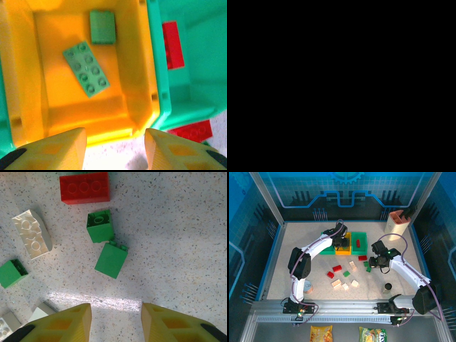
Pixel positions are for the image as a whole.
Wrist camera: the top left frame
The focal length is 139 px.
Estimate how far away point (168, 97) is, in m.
0.128
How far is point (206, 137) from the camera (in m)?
0.214
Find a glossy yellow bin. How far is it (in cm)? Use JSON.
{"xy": [147, 71], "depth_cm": 12.4}
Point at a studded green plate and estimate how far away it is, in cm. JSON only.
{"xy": [86, 73], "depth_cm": 16.5}
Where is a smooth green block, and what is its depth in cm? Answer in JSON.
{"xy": [102, 26], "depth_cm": 17.3}
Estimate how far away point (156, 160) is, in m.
0.069
